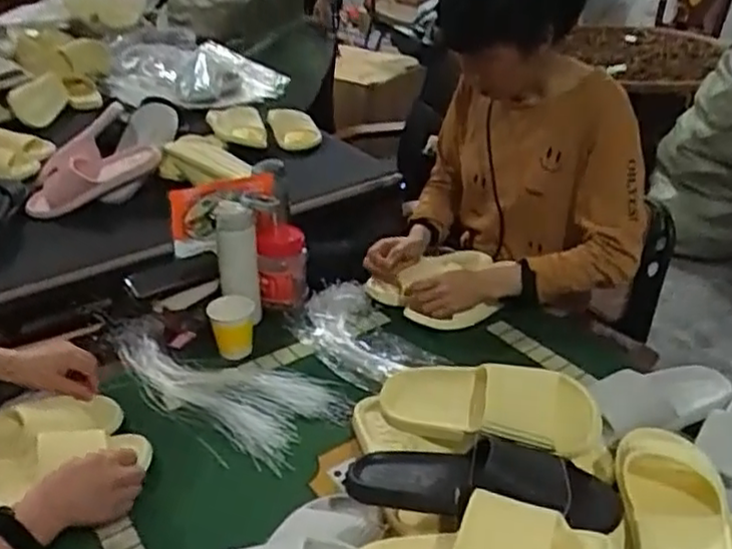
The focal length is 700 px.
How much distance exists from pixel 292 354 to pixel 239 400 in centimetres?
13.4

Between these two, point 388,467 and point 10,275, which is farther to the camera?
point 10,275

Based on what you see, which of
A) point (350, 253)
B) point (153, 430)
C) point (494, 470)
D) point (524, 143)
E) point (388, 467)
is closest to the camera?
point (494, 470)

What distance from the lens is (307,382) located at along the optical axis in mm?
1010

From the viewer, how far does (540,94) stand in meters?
1.056

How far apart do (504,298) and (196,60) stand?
1.008 m

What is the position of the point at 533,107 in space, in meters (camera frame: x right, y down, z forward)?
(0.253, -0.251, 1.057)

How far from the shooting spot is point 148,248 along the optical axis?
117.5 cm

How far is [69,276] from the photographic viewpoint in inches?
44.48

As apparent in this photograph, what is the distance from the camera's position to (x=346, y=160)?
1380 millimetres

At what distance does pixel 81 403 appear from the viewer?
0.940 meters

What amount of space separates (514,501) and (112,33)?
165.2 centimetres

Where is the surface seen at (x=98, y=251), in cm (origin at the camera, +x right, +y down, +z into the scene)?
(-45.2, -3.8, 118.7)

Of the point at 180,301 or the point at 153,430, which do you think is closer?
the point at 153,430

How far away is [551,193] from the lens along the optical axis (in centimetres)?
110.7

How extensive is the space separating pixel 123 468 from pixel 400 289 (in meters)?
0.537

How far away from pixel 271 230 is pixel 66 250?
0.351 meters

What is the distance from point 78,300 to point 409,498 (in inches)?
26.33

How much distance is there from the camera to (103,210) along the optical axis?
1234mm

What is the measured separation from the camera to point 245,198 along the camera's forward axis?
107.4 cm

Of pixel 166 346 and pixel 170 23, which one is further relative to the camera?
pixel 170 23

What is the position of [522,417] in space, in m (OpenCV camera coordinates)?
(0.165, 0.151, 0.740)

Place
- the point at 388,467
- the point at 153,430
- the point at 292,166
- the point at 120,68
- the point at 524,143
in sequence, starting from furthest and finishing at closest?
the point at 120,68 → the point at 292,166 → the point at 524,143 → the point at 153,430 → the point at 388,467
